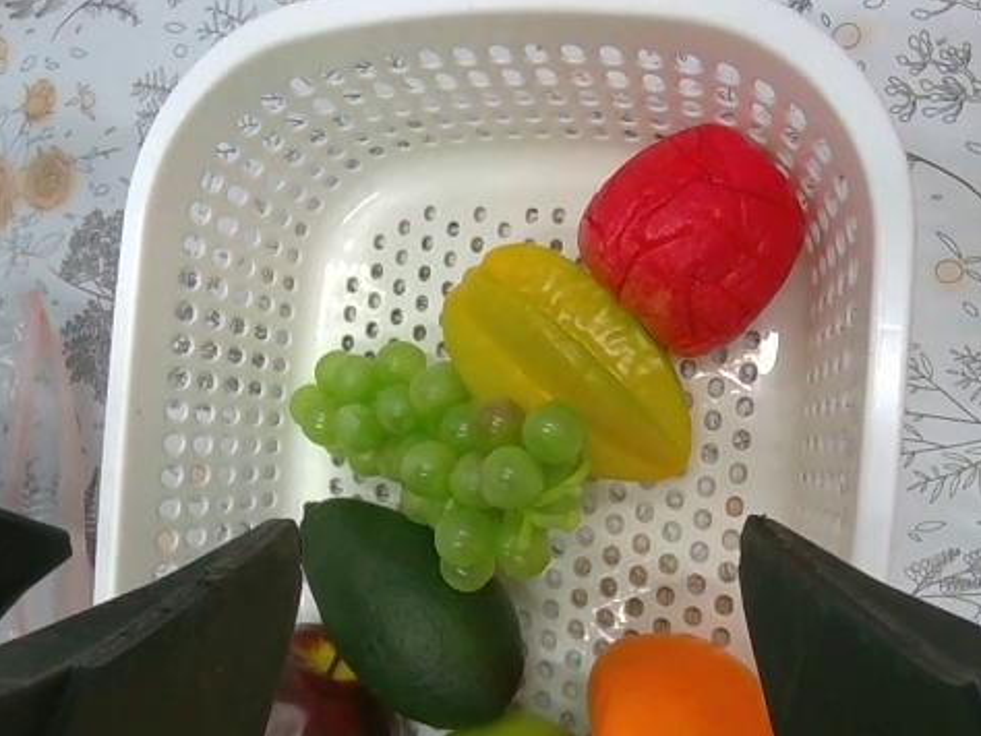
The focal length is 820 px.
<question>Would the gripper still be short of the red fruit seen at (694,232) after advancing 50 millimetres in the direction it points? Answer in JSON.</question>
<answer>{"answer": true}</answer>
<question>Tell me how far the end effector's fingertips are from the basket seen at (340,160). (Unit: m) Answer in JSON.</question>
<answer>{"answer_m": 0.214}</answer>
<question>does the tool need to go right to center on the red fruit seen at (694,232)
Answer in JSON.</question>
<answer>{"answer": true}</answer>
